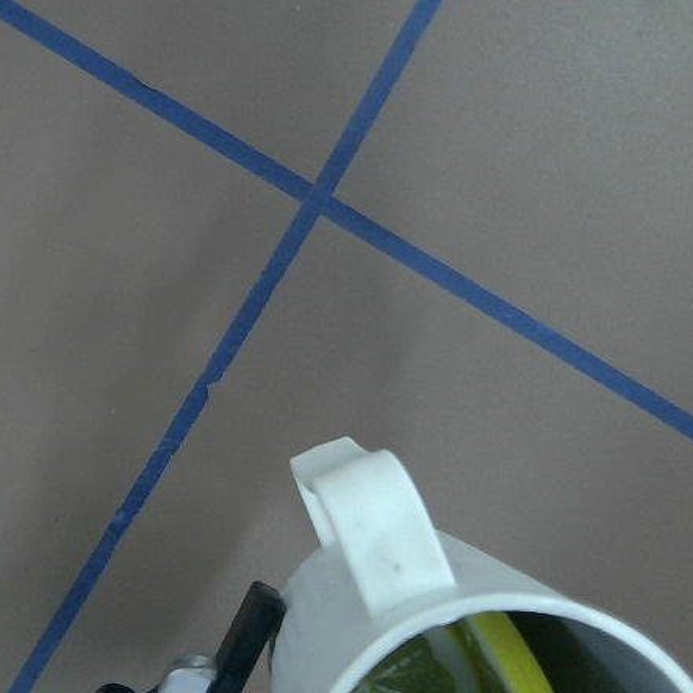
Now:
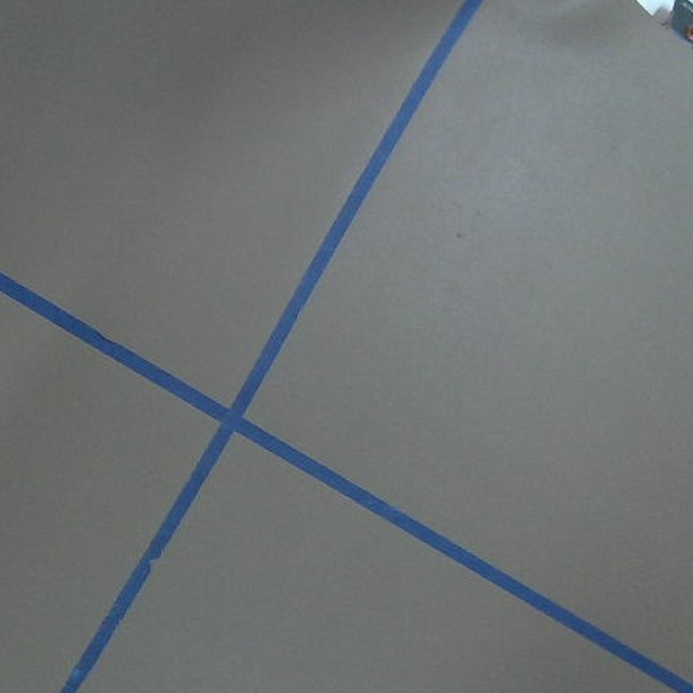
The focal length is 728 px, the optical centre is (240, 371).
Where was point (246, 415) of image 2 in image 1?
[336, 193]
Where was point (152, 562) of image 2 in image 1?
[211, 386]
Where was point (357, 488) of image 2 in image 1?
[489, 297]
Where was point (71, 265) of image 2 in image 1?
out of view
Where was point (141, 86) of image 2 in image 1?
out of view
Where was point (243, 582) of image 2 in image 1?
[328, 416]
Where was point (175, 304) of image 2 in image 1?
[240, 34]
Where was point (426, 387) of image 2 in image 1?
[599, 153]
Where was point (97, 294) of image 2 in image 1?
[132, 22]
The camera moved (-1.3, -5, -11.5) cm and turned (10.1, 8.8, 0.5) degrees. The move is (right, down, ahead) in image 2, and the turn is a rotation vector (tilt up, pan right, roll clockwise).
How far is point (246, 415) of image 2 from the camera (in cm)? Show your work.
Same point in image 1: (336, 193)
Lens distortion: small
Corrected for the turn = (336, 193) rotated by (-10.1, -8.8, -0.5) degrees = (221, 325)
Disparity in y = 325 - 415 = -90 px
Pixels from centre = 325 - 371 = -46 px
Depth = (focal length * move down - pixels from centre * move ahead) / disparity = (728 * (-5) - (-46) * (-11.5)) / (-90) = (-3640 - 529) / (-90) = -4169 / (-90) = 46.3 cm
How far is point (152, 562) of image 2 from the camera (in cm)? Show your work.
Same point in image 1: (211, 386)
Lens distortion: small
Corrected for the turn = (211, 386) rotated by (-10.1, -8.8, -0.5) degrees = (96, 519)
Disparity in x = 96 - 152 = -56 px
Pixels from centre = 96 - 240 = -144 px
Depth = (focal length * move right - pixels from centre * move ahead) / disparity = (728 * (-1.3) - (-144) * (-11.5)) / (-56) = (-946.4 - 1656) / (-56) = -2602.4 / (-56) = 46.5 cm
